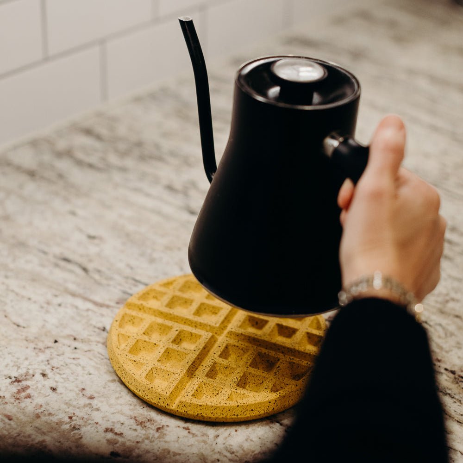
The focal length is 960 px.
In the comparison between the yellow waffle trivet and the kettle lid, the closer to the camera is the kettle lid.
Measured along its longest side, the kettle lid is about 8.6 centimeters.
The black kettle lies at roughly 67.1 centimeters from the camera.
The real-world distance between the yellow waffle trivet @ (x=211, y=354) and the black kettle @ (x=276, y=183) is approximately 17.7 centimeters.
